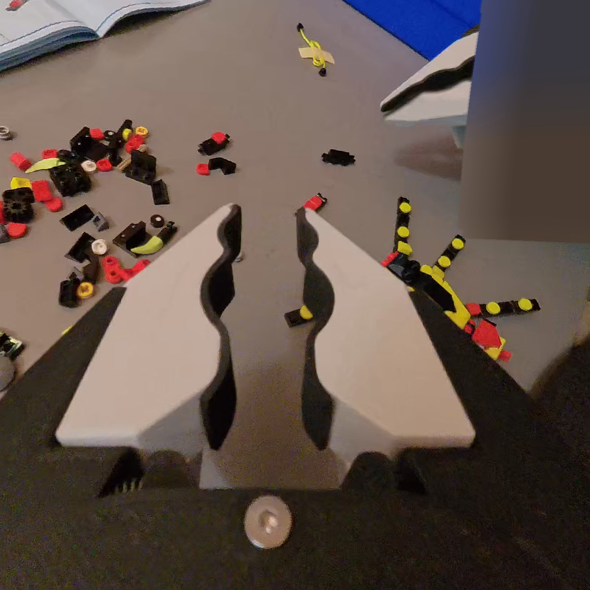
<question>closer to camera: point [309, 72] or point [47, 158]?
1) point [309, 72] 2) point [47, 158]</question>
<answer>2) point [47, 158]</answer>
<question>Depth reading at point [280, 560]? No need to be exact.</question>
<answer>0.05 metres</answer>
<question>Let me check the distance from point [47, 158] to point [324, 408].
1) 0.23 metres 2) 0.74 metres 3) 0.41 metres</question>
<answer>1) 0.23 metres</answer>
